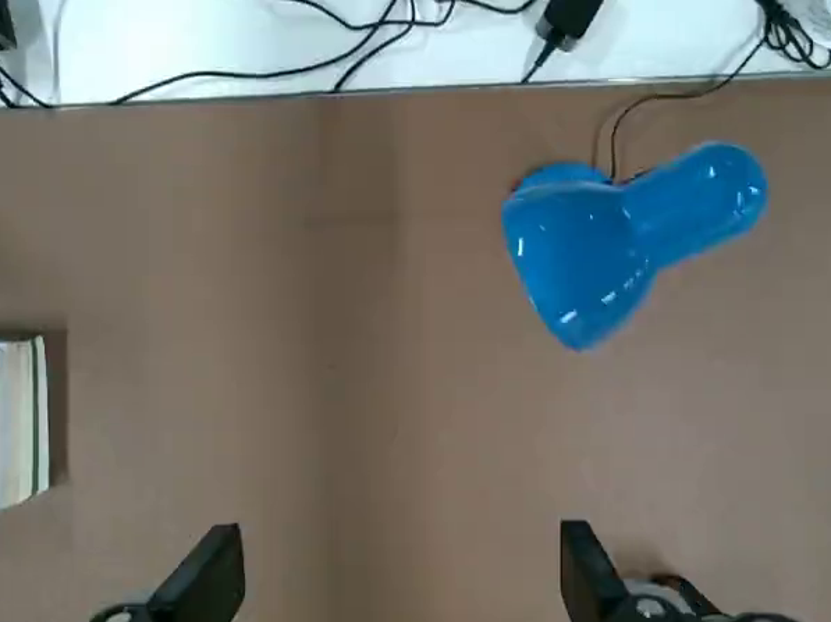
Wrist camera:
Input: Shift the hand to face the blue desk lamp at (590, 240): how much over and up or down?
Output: Just 9.4 centimetres to the right and 9.1 centimetres up.
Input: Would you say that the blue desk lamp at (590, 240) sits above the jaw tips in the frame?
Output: Yes.
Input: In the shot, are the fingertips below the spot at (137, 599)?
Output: No.
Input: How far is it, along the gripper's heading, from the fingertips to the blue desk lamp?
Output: Around 15.4 centimetres to go.
